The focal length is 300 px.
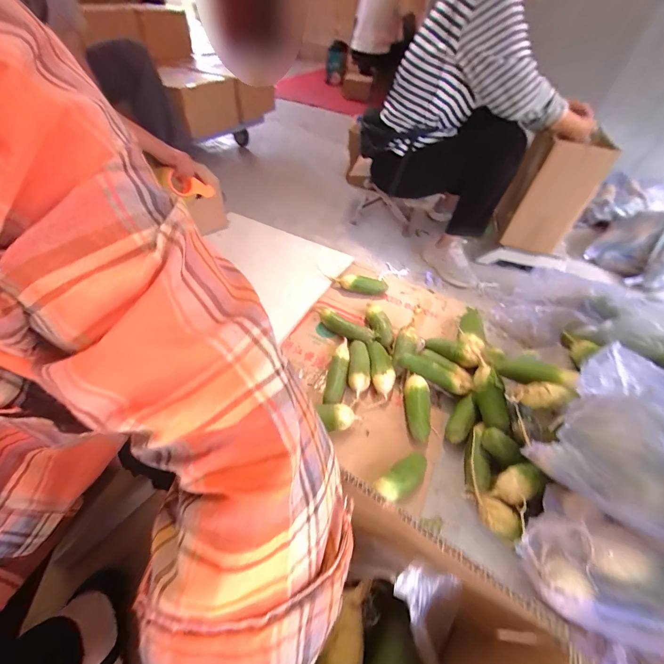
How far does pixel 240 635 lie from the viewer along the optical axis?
0.403ft

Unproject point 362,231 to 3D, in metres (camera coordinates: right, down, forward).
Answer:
(0.139, -0.458, 1.388)

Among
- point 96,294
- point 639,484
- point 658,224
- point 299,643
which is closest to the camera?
point 96,294

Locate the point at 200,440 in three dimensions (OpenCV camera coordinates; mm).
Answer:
(-58, 48, 134)

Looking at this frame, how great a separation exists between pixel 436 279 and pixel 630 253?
3.237ft

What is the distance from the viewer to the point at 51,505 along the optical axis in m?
0.226

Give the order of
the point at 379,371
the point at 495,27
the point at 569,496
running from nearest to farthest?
1. the point at 569,496
2. the point at 379,371
3. the point at 495,27

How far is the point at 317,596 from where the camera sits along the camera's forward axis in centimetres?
14.2

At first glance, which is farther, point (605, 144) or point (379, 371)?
point (605, 144)

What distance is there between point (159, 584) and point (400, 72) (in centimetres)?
136.9

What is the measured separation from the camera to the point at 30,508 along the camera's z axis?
21.2 centimetres

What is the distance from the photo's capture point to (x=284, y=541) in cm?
13.0

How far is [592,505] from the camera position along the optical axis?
47.8 cm

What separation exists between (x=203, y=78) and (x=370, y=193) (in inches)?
42.49

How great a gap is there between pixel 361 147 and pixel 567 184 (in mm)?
763

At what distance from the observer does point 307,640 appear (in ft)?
0.457

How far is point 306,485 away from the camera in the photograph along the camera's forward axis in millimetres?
144

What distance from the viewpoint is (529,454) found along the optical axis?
0.554 meters

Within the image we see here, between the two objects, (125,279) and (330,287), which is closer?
(125,279)

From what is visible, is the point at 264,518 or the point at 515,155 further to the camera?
the point at 515,155

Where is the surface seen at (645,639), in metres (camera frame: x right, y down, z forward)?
(0.393, 0.386, 0.380)

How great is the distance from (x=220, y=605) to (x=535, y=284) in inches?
50.64

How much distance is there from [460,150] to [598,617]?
129.0cm
